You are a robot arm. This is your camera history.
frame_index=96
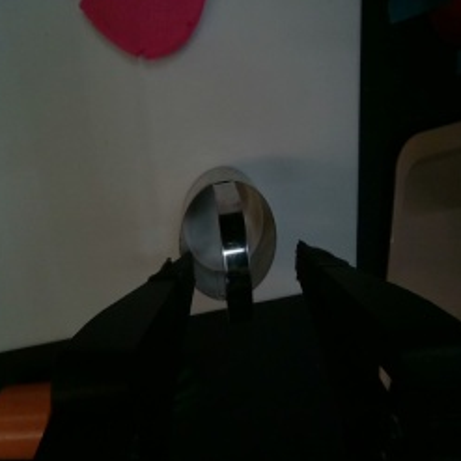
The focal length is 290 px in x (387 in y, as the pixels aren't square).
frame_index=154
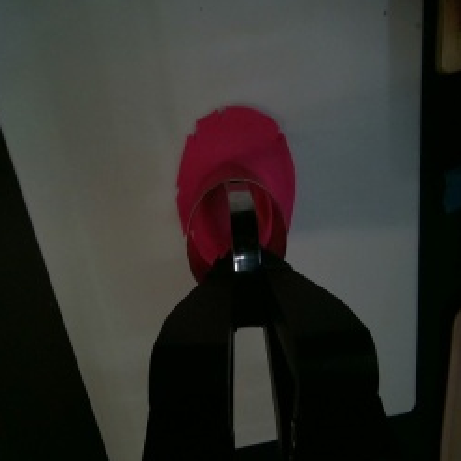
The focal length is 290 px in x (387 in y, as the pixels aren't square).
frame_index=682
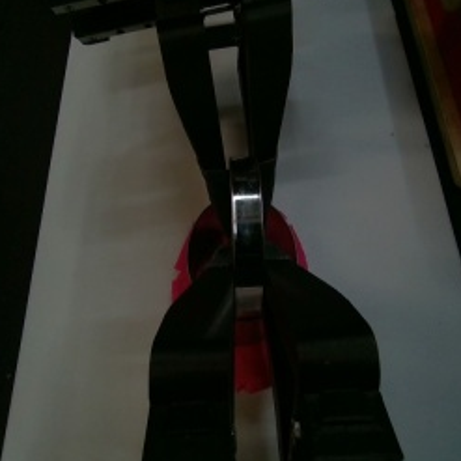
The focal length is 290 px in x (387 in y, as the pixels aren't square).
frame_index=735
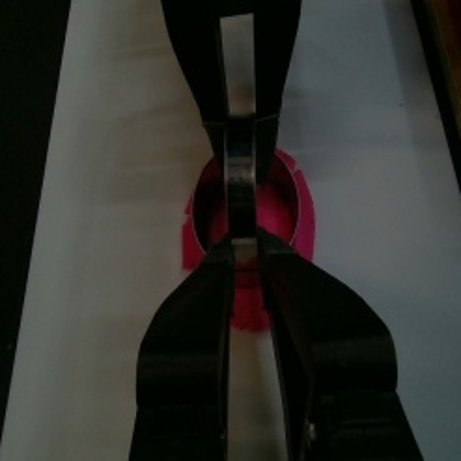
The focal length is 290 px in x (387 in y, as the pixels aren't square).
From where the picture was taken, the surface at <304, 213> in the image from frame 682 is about 20.6 cm away.
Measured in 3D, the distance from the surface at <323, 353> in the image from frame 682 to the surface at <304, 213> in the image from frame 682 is 14.2 cm.
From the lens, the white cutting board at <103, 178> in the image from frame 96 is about 19.1 cm away.
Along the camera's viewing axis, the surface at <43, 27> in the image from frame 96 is 17.1 cm out.
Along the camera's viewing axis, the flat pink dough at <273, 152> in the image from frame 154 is 20.8 cm out.
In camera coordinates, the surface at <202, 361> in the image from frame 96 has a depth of 23.0 cm.
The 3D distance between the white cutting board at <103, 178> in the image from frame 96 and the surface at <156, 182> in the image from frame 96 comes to 3.4 cm.
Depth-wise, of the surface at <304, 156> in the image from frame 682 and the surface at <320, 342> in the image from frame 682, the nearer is the surface at <320, 342> in the image from frame 682.
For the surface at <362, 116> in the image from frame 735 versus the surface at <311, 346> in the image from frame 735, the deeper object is the surface at <362, 116> in the image from frame 735.
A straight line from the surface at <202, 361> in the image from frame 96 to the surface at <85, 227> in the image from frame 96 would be 11.5 cm long.
